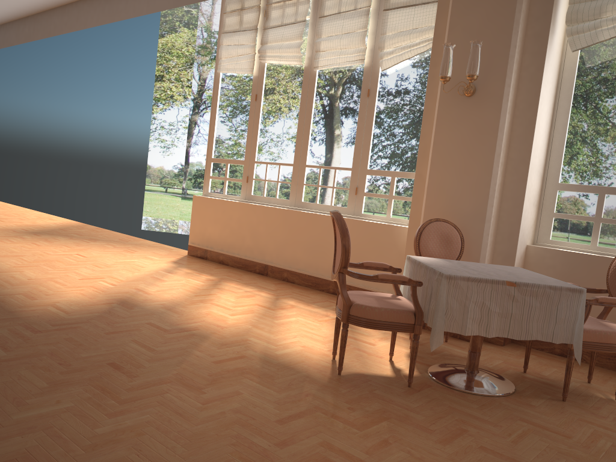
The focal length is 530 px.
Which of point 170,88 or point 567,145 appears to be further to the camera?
point 170,88

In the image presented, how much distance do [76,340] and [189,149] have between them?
33.4 feet

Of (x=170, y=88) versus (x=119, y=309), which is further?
(x=170, y=88)

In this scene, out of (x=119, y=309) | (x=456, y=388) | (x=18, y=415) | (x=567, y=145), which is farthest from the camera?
(x=567, y=145)

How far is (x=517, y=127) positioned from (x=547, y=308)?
1793mm

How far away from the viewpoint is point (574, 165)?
415 cm

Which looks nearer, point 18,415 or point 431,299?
point 18,415

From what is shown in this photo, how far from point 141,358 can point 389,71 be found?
3705mm

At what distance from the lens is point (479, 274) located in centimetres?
291

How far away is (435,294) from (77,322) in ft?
7.49

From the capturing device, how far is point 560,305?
282cm

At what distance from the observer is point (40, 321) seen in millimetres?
3410

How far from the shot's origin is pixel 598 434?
262 centimetres

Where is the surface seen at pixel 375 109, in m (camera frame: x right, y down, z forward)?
(0.68, -1.29, 5.37)

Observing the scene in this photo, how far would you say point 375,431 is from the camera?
2368 millimetres

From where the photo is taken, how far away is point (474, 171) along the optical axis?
4151 millimetres

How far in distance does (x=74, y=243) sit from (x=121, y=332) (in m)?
4.10

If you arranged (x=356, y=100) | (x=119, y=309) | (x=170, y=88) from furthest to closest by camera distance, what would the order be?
(x=170, y=88) → (x=356, y=100) → (x=119, y=309)

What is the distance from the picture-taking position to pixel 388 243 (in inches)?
200

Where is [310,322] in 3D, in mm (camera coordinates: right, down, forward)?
(17, 669, 4213)

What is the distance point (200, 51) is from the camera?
1261 cm

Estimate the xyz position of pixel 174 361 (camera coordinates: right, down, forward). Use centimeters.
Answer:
(-74, 69, 295)

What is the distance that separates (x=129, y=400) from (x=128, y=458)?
51 cm
